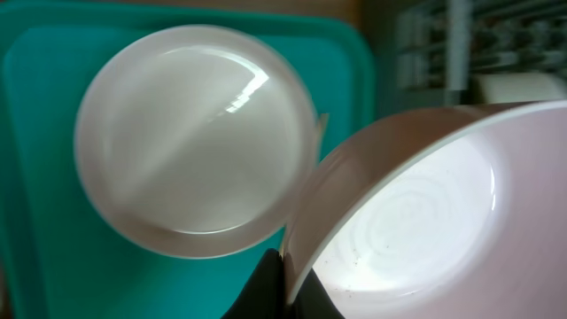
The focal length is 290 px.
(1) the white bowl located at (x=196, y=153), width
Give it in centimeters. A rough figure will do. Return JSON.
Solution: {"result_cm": 18}
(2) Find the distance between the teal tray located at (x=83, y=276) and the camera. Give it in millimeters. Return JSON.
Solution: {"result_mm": 235}
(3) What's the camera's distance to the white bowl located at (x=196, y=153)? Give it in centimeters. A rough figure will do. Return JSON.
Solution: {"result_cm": 24}
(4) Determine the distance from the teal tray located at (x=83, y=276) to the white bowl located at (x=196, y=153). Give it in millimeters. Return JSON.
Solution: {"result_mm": 137}
